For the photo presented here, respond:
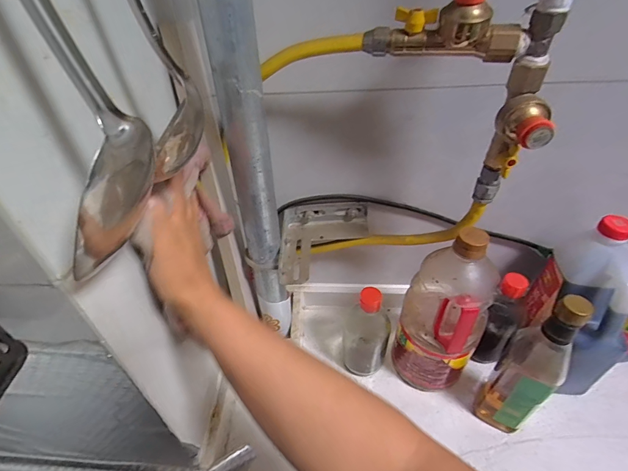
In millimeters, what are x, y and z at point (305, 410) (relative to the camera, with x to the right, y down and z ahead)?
(-8, 137, 277)

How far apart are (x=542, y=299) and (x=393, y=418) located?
405 millimetres

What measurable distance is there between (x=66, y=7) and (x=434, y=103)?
0.412m

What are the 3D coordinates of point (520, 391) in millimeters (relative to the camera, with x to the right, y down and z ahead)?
(267, 204, 481)

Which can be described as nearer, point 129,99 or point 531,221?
point 129,99

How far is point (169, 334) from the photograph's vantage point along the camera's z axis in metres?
0.369

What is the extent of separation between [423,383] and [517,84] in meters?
0.442

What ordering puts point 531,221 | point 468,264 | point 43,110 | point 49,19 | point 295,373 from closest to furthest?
point 49,19
point 43,110
point 295,373
point 468,264
point 531,221

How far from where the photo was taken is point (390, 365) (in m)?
0.620

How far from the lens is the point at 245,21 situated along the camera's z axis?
0.312 m

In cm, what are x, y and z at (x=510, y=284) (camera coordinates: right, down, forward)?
(28.4, 7.1, 53.8)

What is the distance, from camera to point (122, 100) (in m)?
0.280

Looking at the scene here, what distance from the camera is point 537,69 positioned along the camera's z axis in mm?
333

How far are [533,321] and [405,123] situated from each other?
0.381 meters

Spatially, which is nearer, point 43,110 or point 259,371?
point 43,110

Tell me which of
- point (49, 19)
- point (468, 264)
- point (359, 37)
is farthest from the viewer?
point (468, 264)

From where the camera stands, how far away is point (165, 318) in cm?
35.8

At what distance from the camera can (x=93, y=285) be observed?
0.244 meters

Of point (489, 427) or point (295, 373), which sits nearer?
point (295, 373)

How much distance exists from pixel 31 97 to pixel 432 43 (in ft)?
1.080

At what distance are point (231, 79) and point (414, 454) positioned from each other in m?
0.352

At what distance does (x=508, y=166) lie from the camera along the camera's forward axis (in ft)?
1.264

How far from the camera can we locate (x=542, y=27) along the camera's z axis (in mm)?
318
